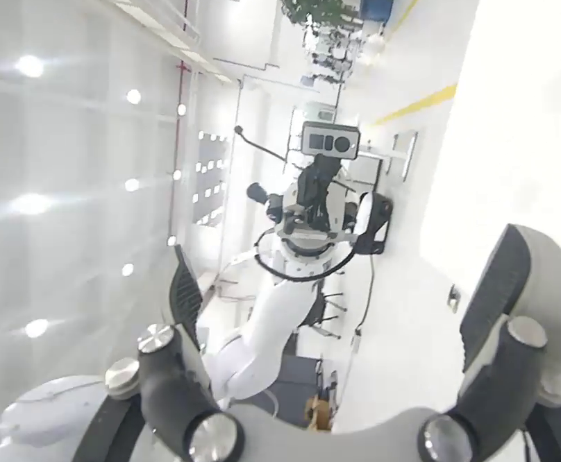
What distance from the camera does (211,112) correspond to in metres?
7.414

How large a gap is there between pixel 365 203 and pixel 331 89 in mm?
4494

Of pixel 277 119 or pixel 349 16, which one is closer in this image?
pixel 349 16

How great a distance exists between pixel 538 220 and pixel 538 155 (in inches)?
3.49

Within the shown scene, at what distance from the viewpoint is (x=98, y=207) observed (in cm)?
583.3

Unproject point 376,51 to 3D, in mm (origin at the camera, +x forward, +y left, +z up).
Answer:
(4919, -1651, 3048)

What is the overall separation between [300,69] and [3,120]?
4853 mm

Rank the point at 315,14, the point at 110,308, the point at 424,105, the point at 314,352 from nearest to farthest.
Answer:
1. the point at 424,105
2. the point at 315,14
3. the point at 314,352
4. the point at 110,308

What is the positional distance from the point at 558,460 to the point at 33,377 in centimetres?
647.0

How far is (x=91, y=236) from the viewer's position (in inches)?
227.51

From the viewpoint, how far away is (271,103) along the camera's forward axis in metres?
7.034

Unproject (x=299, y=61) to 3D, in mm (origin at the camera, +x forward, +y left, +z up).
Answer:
(6554, -466, 3661)

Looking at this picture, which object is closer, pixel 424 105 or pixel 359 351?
pixel 424 105

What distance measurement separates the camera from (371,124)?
15.267ft

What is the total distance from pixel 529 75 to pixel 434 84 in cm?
255.8

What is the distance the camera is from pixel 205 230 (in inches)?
316.42

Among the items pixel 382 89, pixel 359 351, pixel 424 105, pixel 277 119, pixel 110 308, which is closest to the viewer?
pixel 424 105

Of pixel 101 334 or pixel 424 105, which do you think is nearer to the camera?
pixel 424 105

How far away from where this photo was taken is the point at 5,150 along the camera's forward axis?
451.5 centimetres

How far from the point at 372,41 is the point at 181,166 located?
502.5 centimetres

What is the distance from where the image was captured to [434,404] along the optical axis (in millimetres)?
1723

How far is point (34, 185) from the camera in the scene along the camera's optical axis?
486.9 cm

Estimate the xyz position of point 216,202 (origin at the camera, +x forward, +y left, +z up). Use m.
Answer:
(7.945, 1.441, 0.724)
